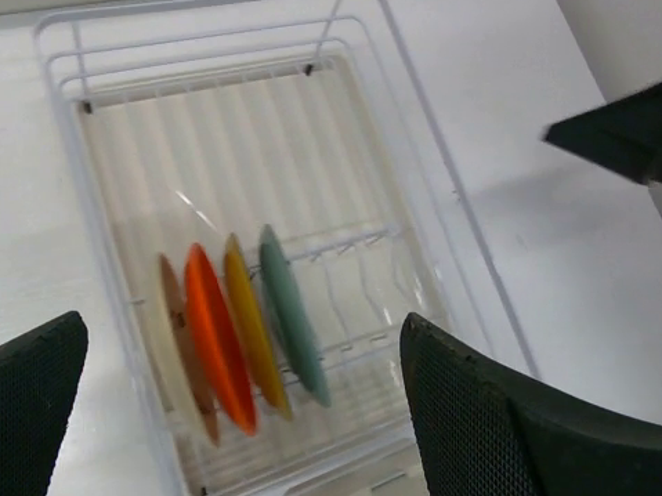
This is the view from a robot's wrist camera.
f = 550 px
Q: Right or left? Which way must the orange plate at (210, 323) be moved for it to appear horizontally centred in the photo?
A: Right.
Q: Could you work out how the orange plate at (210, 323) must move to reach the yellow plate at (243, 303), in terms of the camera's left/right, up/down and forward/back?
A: Right: 2.0 centimetres, up: 1.2 centimetres, forward: 1.7 centimetres.
